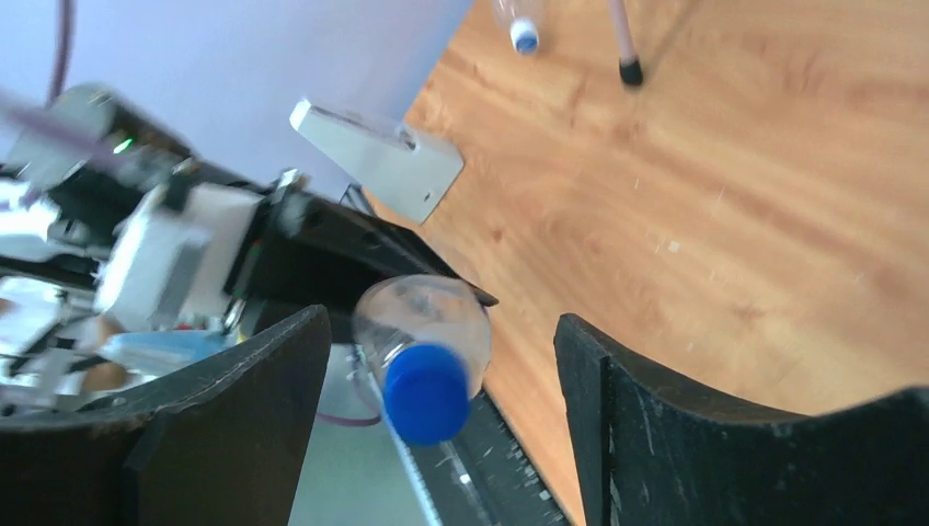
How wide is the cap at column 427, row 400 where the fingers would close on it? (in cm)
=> 3 cm
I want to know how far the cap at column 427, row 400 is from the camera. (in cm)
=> 15 cm
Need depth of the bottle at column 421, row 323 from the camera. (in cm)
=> 19 cm
